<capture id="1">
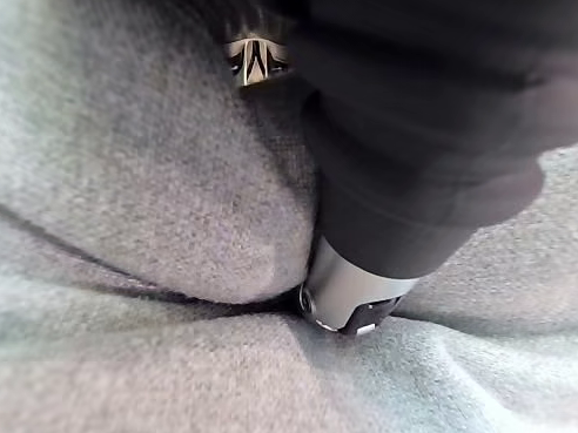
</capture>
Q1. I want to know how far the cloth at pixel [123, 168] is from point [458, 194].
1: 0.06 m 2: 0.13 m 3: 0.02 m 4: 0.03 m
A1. 1

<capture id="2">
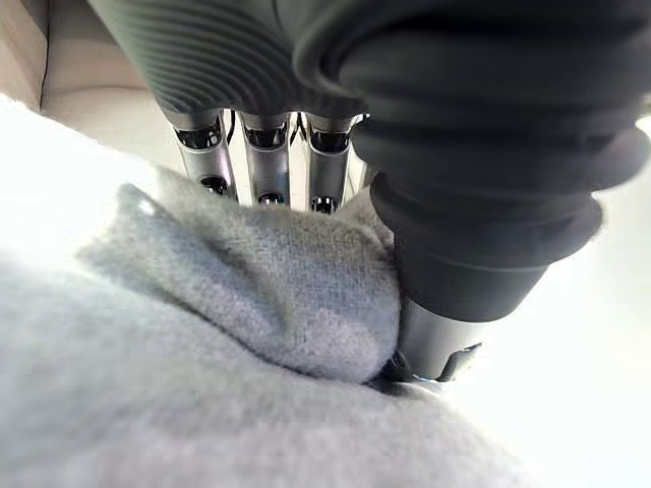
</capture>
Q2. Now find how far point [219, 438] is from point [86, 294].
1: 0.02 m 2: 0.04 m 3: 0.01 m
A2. 2

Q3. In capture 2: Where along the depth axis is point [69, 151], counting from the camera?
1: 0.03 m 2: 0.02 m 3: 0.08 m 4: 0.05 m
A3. 3

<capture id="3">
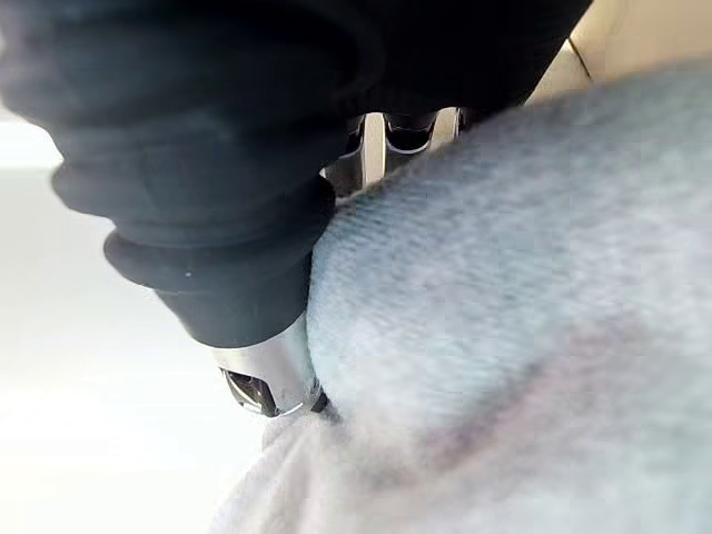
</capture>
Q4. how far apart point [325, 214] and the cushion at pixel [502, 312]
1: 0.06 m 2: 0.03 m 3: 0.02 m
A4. 2

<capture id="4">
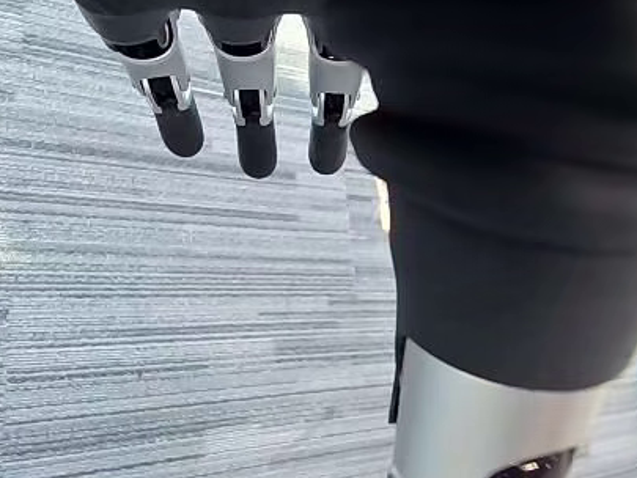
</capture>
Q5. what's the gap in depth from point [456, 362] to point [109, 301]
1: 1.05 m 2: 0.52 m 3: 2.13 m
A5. 2

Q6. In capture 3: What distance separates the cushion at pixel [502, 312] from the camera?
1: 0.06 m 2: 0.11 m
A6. 1

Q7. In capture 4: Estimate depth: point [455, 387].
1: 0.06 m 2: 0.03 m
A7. 1

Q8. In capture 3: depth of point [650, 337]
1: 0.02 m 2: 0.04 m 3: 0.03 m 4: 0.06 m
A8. 2

